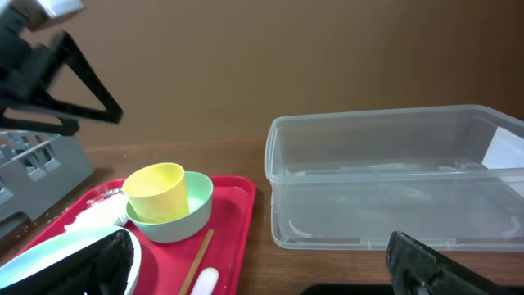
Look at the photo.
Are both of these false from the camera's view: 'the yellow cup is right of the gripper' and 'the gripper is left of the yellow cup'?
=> yes
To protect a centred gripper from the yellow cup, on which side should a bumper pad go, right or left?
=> left
